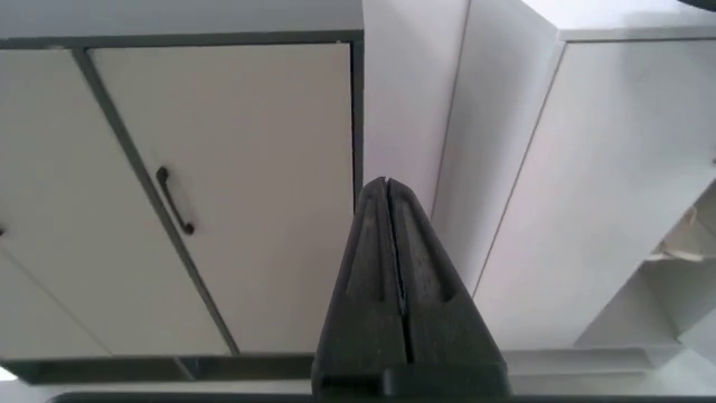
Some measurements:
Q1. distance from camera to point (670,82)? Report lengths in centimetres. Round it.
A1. 38 cm.

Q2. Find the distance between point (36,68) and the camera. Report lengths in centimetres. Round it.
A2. 37 cm.

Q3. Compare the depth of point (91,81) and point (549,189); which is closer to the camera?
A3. Point (91,81).

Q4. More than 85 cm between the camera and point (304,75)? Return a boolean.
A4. False

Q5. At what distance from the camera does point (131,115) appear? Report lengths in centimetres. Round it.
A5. 40 cm.

